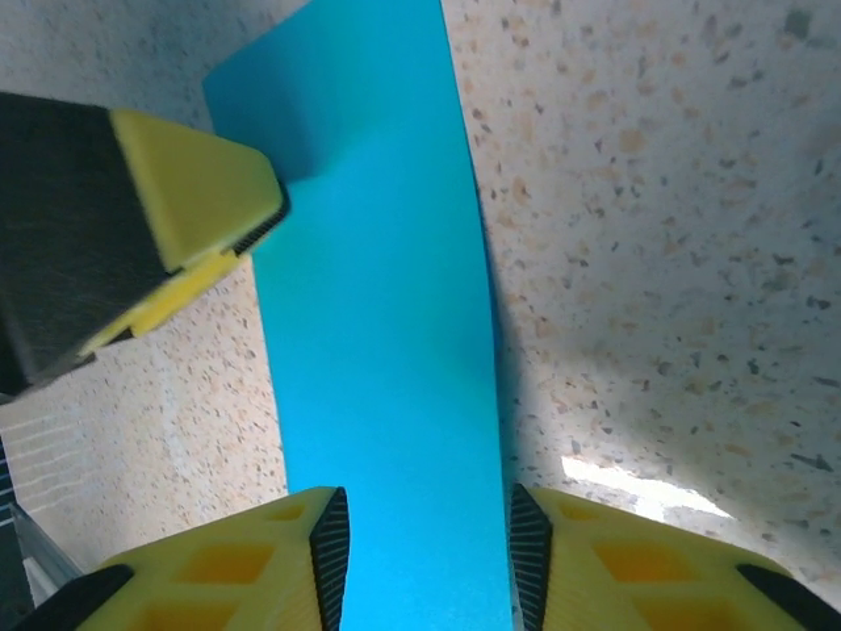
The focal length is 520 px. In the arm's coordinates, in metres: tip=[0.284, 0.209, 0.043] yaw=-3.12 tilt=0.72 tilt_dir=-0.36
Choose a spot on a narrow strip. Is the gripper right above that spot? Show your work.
Narrow strip: pixel (426, 525)
Where the gripper would land: (528, 442)
Error right in the image ≈ -0.032 m
Error up in the image ≈ -0.035 m
Image right, in the arm's axes = (cos(yaw), sin(yaw)) = (cos(-3.12), sin(-3.12)) = (-1.000, -0.022)
Image up, in the arm's axes = (-sin(yaw), cos(yaw)) = (0.022, -1.000)
Move = error right × image right + error up × image up = -0.032 × (-1.000, -0.022) + (-0.035) × (0.022, -1.000) = (0.031, 0.036) m
Goal = tip + move = (0.284, 0.209) + (0.031, 0.036) = (0.315, 0.245) m
Length of the move = √(0.031² + 0.036²) = 0.048 m
Lined up (within 0.02 m)? 0.048 ≥ 0.02, so no
